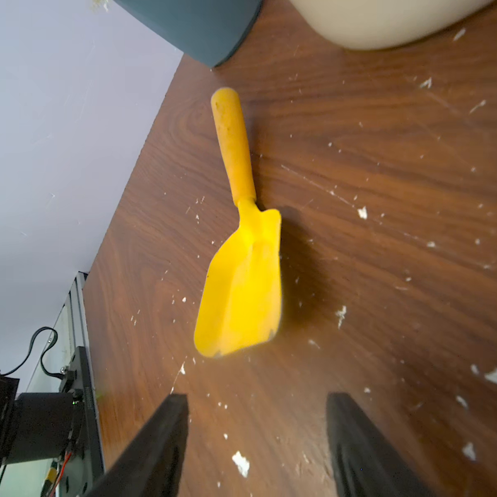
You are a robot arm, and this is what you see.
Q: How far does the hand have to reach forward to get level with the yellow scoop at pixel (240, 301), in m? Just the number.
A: 0.081
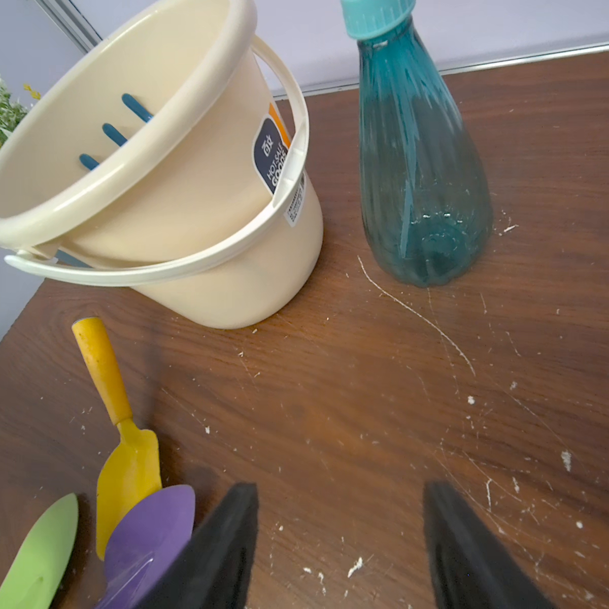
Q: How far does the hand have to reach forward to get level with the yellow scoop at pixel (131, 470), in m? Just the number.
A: 0.147
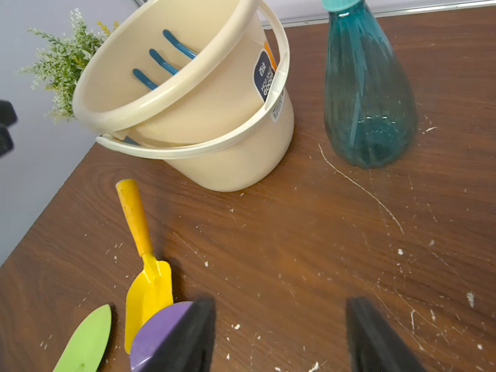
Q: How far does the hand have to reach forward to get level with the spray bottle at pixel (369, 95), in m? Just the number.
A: 0.178
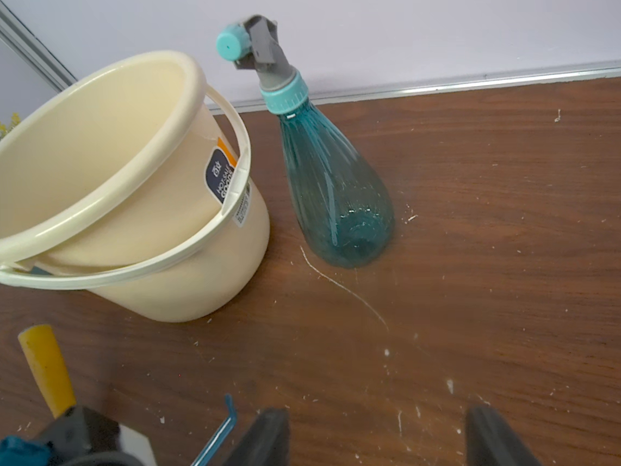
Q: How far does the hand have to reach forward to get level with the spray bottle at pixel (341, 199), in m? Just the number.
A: 0.231
